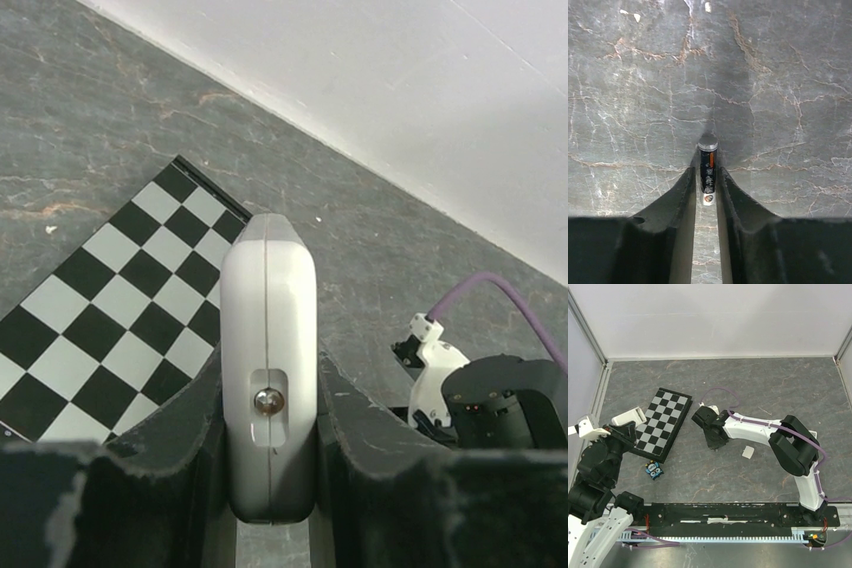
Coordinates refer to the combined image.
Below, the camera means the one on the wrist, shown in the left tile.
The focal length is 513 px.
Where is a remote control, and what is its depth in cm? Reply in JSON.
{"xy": [270, 343], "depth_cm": 8.6}
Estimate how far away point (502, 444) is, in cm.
30.1
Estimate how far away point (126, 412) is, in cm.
36.8
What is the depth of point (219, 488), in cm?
9.4
